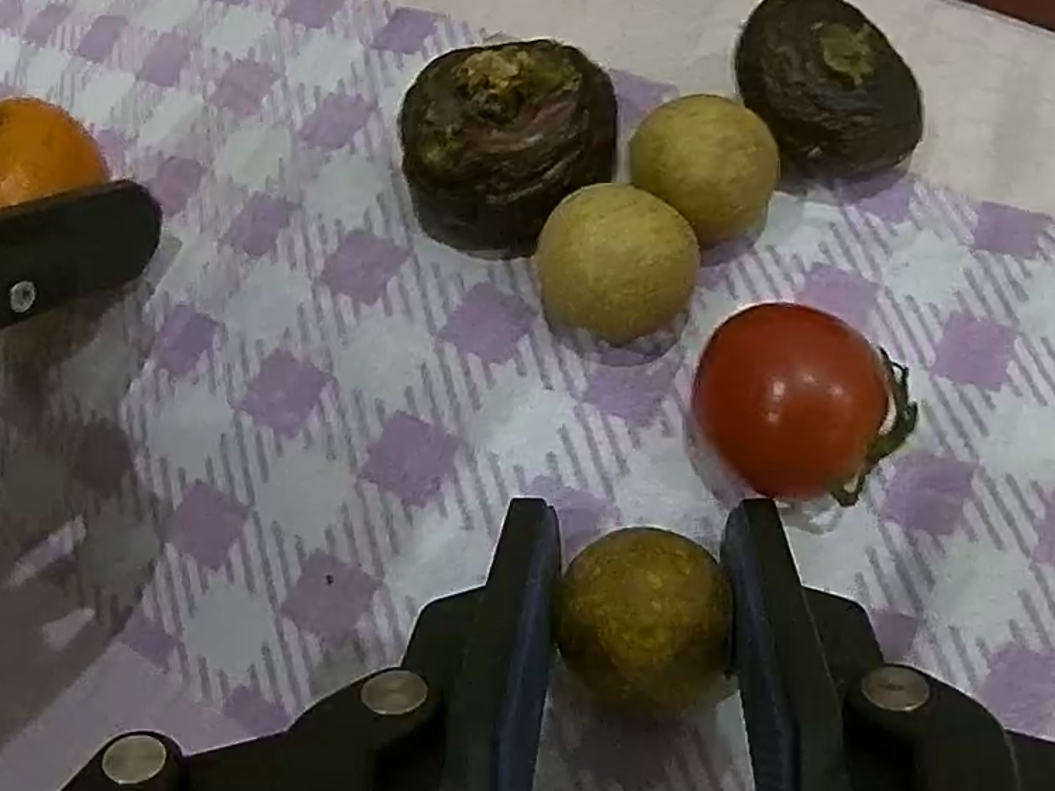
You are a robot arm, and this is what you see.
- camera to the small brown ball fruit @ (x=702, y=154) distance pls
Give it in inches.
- 5.3 inches
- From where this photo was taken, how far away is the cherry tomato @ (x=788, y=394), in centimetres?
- 11.4 centimetres
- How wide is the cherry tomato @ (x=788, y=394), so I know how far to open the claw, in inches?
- 1.1 inches
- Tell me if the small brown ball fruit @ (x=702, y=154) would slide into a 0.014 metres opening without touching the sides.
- nope
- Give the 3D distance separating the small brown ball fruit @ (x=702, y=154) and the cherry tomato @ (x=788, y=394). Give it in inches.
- 1.7 inches
